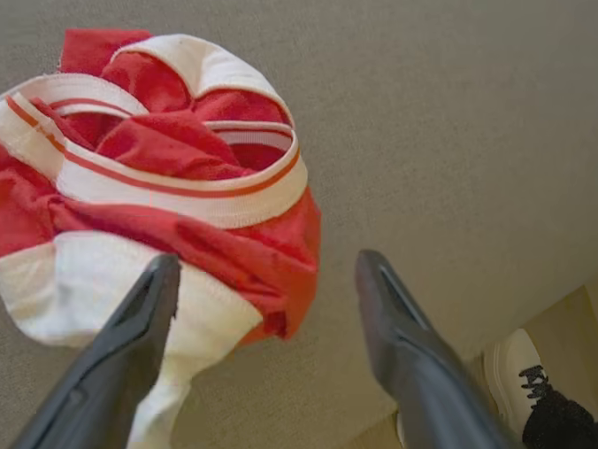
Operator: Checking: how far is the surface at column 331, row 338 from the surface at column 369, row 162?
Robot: 15 cm.
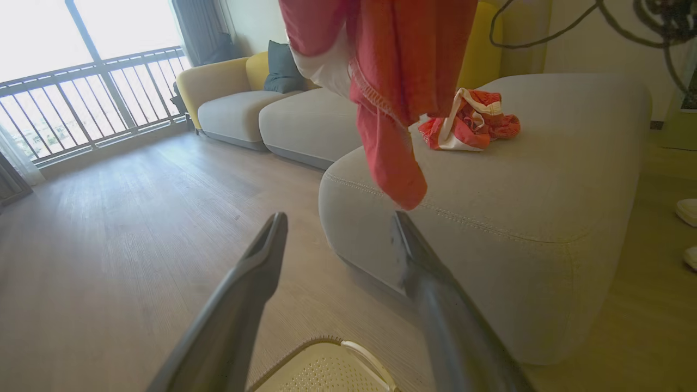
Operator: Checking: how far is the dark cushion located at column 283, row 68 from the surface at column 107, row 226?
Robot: 149 cm.
